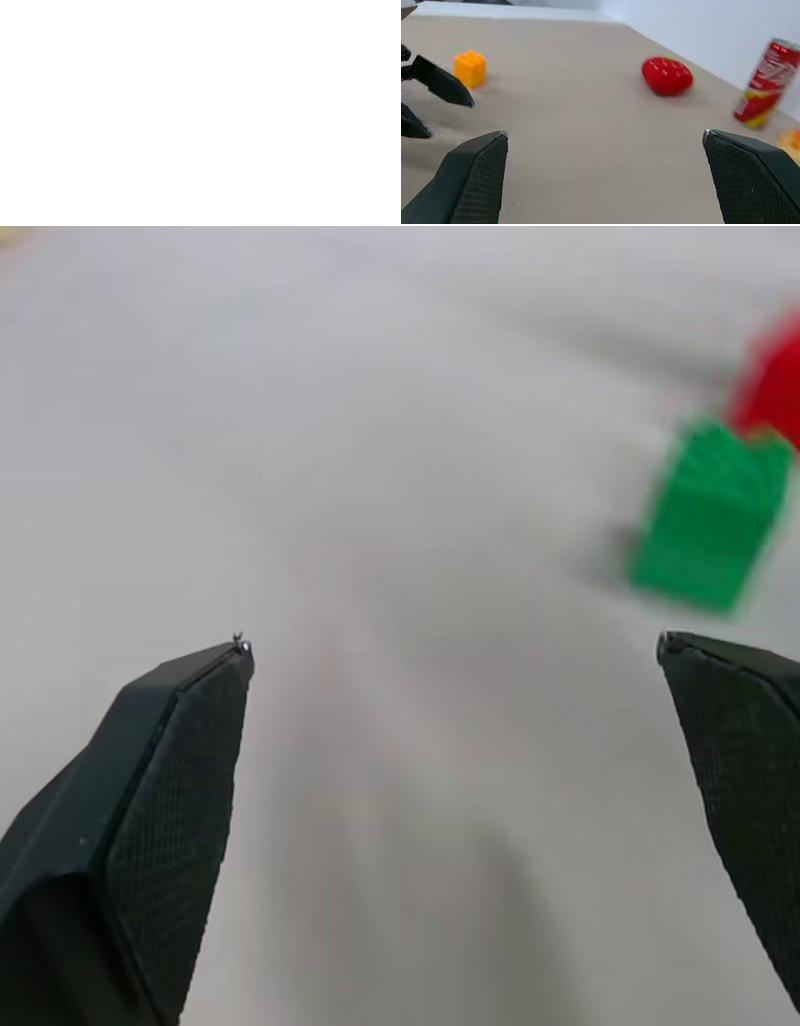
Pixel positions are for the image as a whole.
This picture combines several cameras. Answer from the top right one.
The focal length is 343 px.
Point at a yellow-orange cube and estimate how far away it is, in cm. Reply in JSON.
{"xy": [469, 67], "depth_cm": 44.1}
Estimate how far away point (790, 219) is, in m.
0.063
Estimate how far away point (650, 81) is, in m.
0.580
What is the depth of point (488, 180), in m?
0.082
